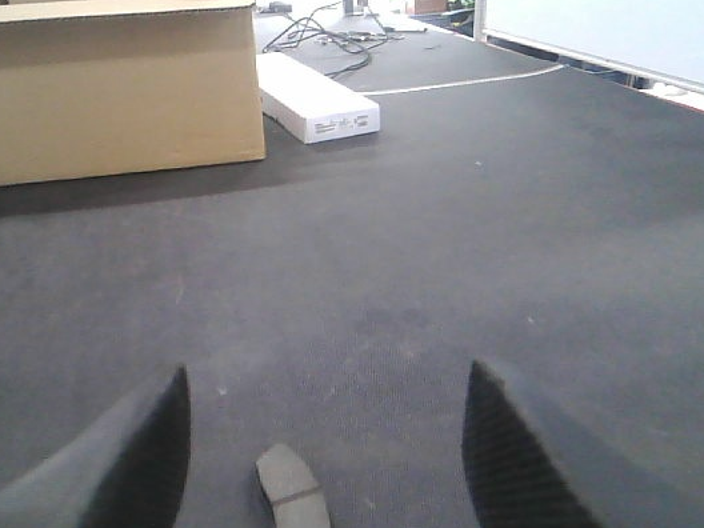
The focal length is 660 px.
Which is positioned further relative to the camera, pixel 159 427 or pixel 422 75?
pixel 422 75

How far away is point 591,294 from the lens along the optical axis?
628 millimetres

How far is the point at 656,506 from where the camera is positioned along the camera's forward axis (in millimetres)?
78

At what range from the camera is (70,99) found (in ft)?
2.908

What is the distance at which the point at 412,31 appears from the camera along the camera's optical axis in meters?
2.033

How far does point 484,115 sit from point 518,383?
3.726 ft

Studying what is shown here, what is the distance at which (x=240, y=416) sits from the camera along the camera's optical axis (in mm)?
489

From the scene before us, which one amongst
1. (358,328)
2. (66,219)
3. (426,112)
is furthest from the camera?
(426,112)

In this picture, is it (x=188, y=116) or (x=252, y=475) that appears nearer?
(x=252, y=475)

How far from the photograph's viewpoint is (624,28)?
4.422 ft

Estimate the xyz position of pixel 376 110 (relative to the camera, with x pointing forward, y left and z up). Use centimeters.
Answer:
(109.7, -4.2, 25.8)

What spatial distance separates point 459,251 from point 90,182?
0.556m

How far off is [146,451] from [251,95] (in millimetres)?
904

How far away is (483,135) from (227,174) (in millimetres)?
424

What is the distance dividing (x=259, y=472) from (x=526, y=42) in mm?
1526

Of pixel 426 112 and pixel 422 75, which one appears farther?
pixel 422 75

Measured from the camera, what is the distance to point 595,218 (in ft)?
2.554

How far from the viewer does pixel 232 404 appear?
0.501 m

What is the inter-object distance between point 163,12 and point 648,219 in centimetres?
62.6

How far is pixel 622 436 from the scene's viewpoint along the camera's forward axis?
0.462 meters

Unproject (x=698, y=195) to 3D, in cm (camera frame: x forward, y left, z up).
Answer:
(82.5, -42.4, 8.5)

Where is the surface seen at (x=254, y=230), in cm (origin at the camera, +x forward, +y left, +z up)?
(78.4, 11.7, 4.1)

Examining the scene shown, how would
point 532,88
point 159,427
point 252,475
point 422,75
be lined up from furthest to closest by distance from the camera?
point 422,75 > point 532,88 > point 252,475 > point 159,427
